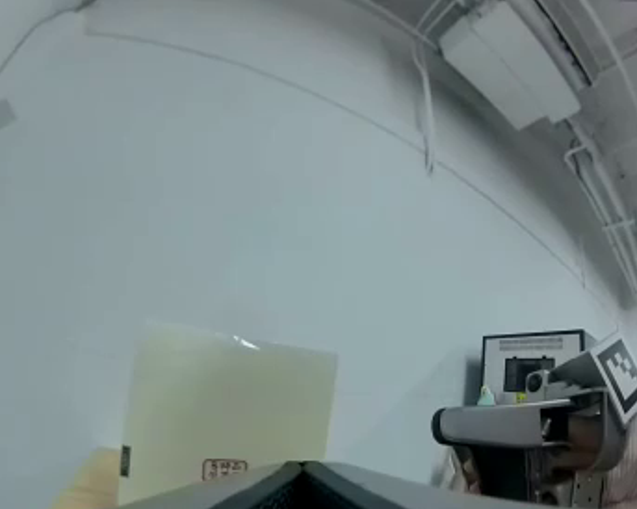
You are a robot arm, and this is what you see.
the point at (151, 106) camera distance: 84.4 cm
